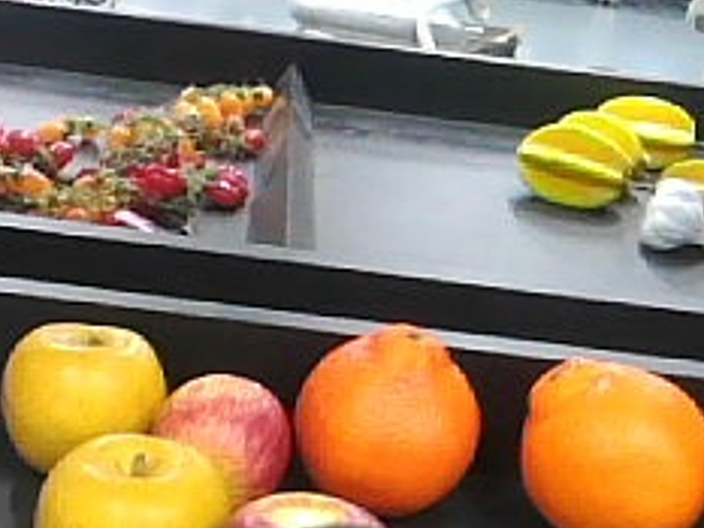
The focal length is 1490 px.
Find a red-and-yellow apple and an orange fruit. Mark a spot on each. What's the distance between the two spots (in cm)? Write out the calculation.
Red-and-yellow apple: at (231, 414), depth ≈ 69.9 cm
Orange fruit: at (385, 411), depth ≈ 71.1 cm
Offset in the image plane ≈ 7.3 cm
Depth offset = 71.1 - 69.9 = 1.2 cm
Total distance = sqrt(offset in the image plane^2 + depth offset^2) = sqrt(7.3^2 + 1.2^2) = 7.4 cm
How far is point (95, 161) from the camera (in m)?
1.247
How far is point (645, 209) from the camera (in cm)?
132.5
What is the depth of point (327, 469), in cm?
72.1
